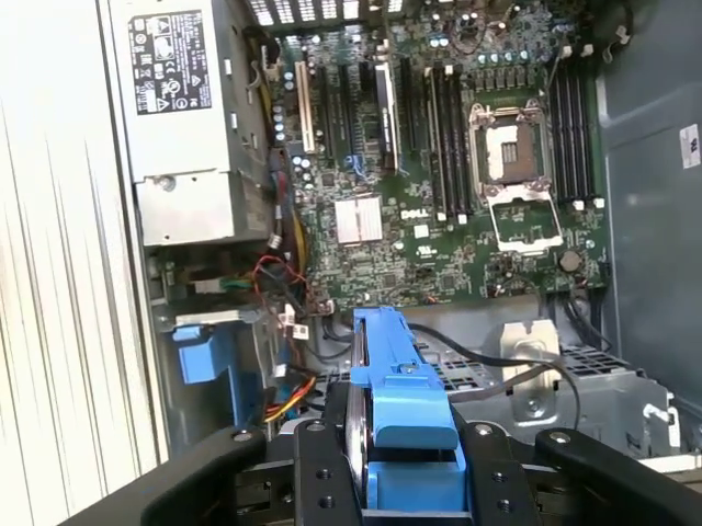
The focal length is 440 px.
[request] So how much further back is point x=659, y=411 than the disk at x=400, y=407, then? (Unit: centimetres)
[reply] 21.2 cm
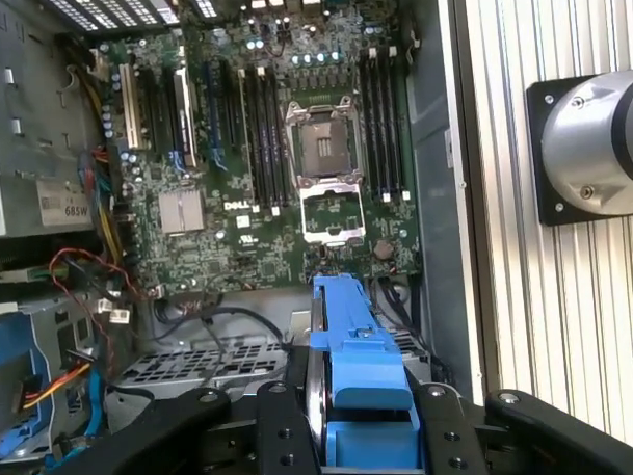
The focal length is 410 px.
[request] So how much further back is point x=618, y=137 than the disk at x=354, y=363, then? (Unit: centimetres)
[reply] 25.9 cm
